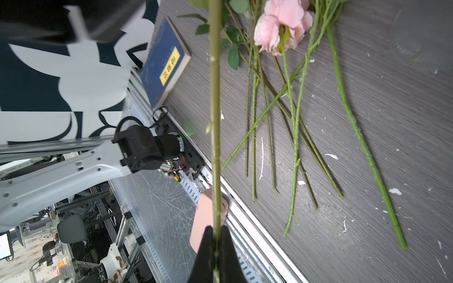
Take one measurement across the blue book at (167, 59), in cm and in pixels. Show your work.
Actual size ≈ 18.8 cm
Endpoints: (149, 102), (178, 35)
Apparent size = sqrt((178 - 149)^2 + (102 - 35)^2) = 73 px
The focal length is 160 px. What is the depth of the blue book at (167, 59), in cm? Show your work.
Depth = focal length * actual size / apparent size = 160 * 18.8 / 73 = 41.2 cm
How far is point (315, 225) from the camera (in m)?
0.261
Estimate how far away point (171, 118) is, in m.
0.448
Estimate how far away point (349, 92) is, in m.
0.214
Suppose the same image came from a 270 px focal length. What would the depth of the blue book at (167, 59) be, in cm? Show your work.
Depth = focal length * actual size / apparent size = 270 * 18.8 / 73 = 69.5 cm
